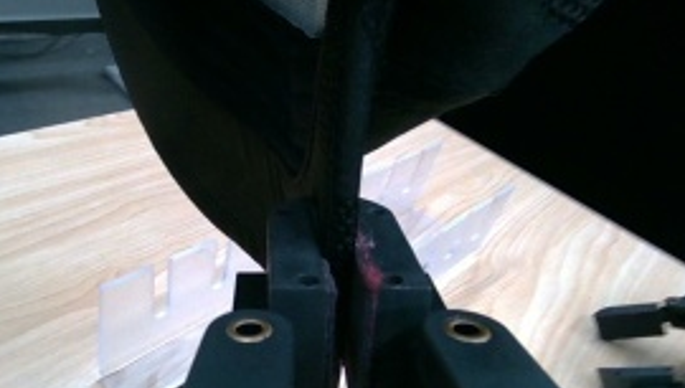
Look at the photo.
I need to know: is the spot at pixel (x=610, y=262) over 10 inches from the camera? Answer yes or no.
Yes.

Work out how far the spot at pixel (x=412, y=226) is from the camera's viewpoint.
18 inches.

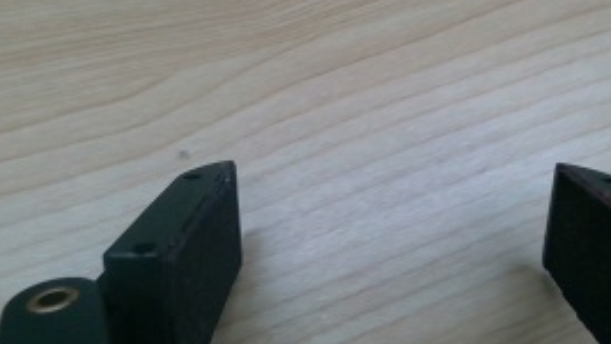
I need to know: is the spot at pixel (x=148, y=3) over 4.7 inches from the camera? Answer yes or no.
Yes.

Work out how far the spot at pixel (x=104, y=285) is from the camera's viewpoint.
3 inches.

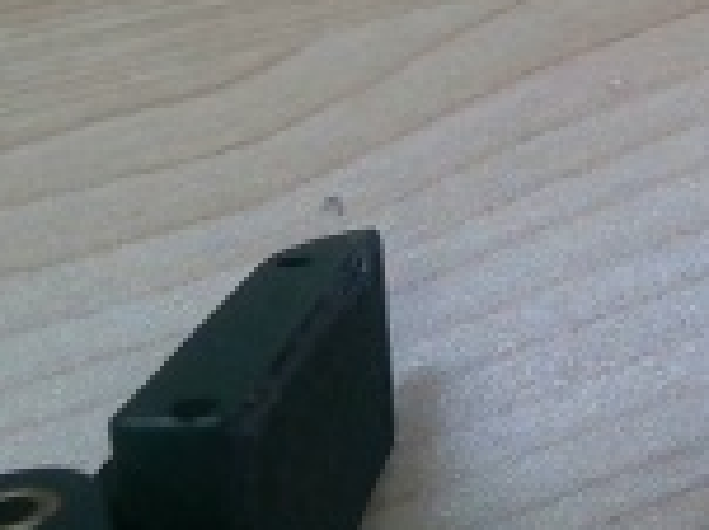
I need to know: is the spot at pixel (x=382, y=53) over 8 inches from the camera? Answer yes or no.
No.

Work out how far the spot at pixel (x=443, y=335) is from the camera's viewpoint.
5 inches.

